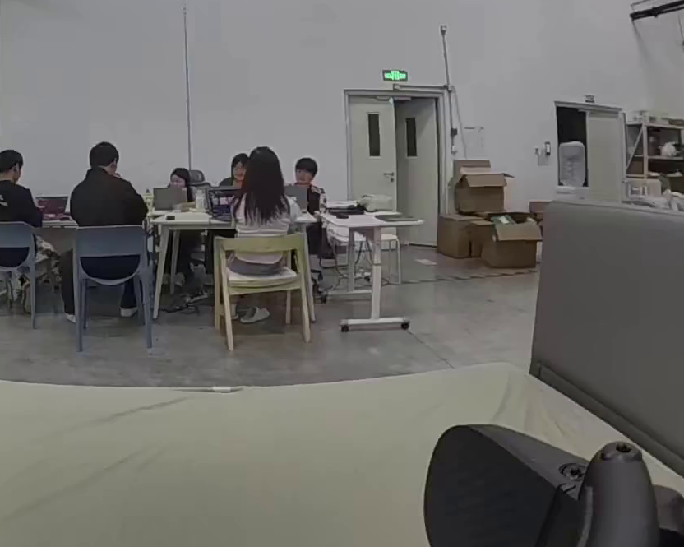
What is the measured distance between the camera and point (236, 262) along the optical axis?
2944 mm

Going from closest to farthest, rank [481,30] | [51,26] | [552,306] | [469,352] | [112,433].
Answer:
1. [112,433]
2. [552,306]
3. [469,352]
4. [51,26]
5. [481,30]

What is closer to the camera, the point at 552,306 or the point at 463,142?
the point at 552,306

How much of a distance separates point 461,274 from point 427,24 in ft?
11.484

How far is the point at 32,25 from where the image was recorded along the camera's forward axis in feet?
14.522

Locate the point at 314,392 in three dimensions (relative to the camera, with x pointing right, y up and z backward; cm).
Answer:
(-6.4, -33.5, -131.7)

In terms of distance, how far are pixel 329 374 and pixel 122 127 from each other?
432.5cm

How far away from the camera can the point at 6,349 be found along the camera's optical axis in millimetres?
2392

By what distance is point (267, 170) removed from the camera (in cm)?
266.2

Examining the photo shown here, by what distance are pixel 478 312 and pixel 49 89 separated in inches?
214.83

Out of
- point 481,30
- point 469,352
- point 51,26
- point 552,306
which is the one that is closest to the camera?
point 552,306

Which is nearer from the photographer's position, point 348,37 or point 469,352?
point 469,352

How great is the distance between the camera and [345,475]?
0.945 metres

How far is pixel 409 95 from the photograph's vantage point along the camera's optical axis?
622.3 cm

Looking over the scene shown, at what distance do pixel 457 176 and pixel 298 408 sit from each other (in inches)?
225.11

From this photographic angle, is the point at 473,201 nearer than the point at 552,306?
No

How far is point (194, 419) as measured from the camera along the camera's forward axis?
1.107 metres

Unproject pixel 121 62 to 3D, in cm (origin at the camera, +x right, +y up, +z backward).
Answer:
(-263.3, 263.8, -492.7)

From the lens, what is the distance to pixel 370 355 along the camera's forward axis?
288.7 cm

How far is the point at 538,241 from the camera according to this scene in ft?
18.069

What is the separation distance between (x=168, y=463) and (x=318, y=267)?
13.047ft

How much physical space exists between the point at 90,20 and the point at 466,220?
5.455m

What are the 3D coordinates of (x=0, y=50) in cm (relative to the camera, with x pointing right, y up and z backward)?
(-424.3, 288.1, -435.5)
